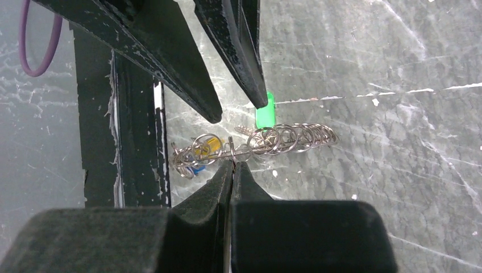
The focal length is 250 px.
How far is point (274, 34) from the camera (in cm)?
29.7
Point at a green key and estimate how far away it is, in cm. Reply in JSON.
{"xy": [265, 118], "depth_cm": 29.3}
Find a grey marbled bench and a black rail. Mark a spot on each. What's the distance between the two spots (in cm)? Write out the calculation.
Grey marbled bench: at (370, 143), depth ≈ 28.2 cm
Black rail: at (94, 125), depth ≈ 32.2 cm
Offset across the image ≈ 34.3 cm
Depth offset = 32.2 − 28.2 = 4.0 cm
Total distance = √(offset across the image² + depth offset²) = √(34.3² + 4.0²) = 34.5 cm
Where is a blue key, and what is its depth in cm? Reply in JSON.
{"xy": [196, 169], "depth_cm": 30.6}
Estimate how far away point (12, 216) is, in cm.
33.9
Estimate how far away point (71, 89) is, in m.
0.33
